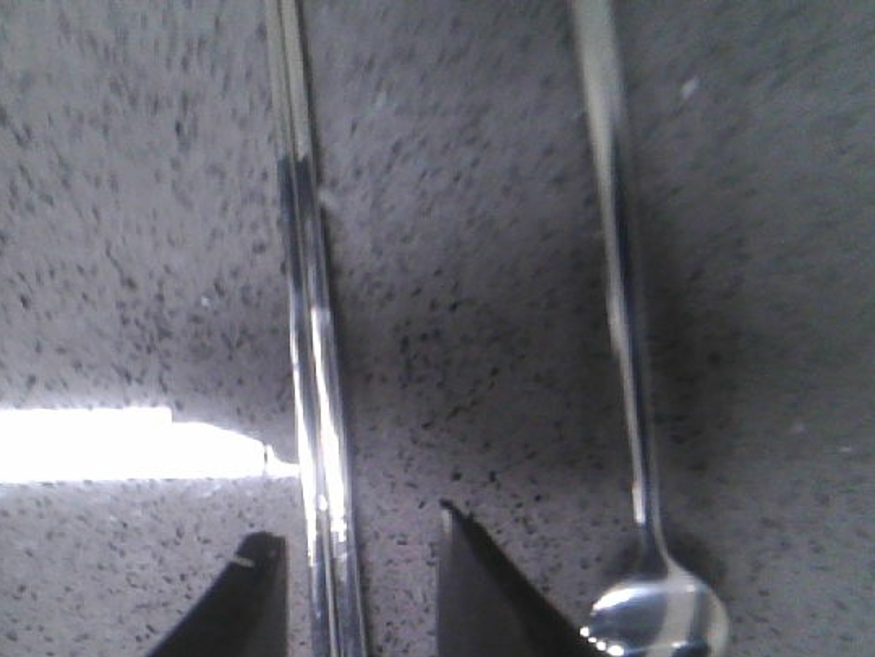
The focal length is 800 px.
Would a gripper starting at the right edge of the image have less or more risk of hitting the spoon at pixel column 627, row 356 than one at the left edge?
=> More.
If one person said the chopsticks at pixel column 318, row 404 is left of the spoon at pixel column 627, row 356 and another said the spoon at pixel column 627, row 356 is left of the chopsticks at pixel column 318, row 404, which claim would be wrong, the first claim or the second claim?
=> The second claim.
